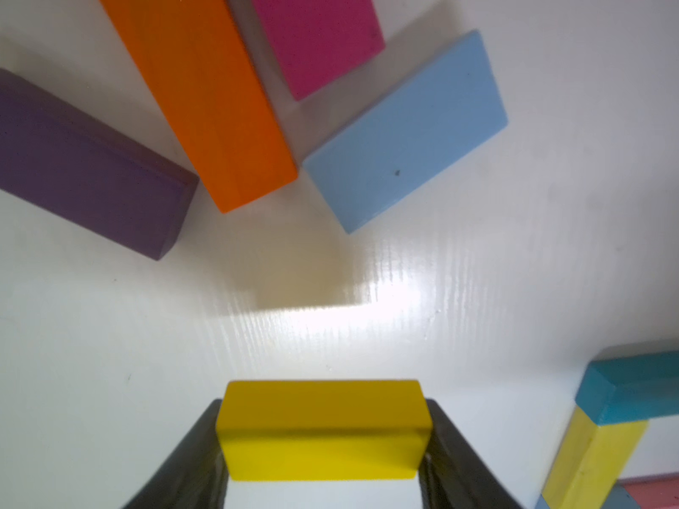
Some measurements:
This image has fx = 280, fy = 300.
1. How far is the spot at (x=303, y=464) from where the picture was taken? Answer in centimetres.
~8.1 centimetres
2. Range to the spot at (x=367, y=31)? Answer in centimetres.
~7.5 centimetres
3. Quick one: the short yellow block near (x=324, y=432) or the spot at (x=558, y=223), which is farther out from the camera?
the spot at (x=558, y=223)
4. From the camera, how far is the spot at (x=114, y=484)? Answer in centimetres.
~16.1 centimetres
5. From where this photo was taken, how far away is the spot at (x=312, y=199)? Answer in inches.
~4.2 inches
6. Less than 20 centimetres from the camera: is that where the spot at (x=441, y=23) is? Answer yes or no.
yes
